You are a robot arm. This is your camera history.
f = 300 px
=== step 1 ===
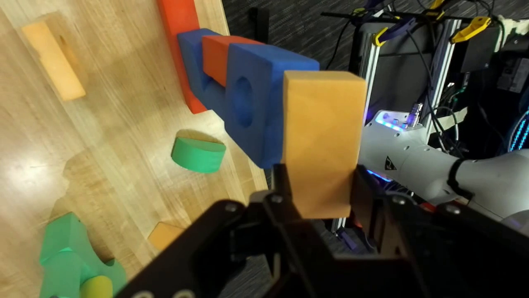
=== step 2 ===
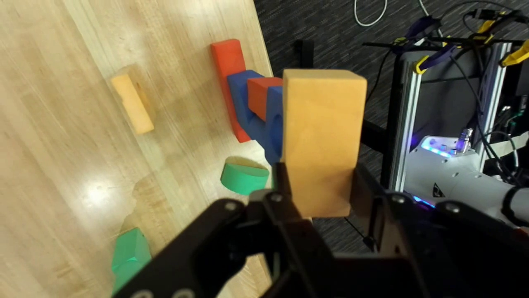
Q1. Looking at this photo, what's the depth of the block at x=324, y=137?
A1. 16 cm

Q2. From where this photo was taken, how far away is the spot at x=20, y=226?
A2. 46 cm

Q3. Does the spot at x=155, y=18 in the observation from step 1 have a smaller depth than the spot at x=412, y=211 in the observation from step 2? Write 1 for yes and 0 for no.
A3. 0

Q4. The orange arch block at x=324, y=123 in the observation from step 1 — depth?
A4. 16 cm

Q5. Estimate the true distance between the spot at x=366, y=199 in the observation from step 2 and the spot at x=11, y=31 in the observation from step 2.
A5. 47 cm

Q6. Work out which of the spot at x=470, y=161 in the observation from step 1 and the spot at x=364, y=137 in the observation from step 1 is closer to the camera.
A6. the spot at x=470, y=161 in the observation from step 1

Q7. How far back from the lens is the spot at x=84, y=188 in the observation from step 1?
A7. 44 cm

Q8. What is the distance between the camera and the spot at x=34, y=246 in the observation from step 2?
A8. 48 cm

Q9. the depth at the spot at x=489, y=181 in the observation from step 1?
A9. 57 cm

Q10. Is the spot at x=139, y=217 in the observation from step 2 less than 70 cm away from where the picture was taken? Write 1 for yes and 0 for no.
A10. 1

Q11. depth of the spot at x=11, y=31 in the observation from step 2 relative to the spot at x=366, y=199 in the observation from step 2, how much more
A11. 23 cm

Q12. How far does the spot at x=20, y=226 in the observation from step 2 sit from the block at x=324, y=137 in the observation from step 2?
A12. 52 cm

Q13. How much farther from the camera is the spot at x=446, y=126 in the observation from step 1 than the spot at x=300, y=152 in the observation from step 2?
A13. 74 cm

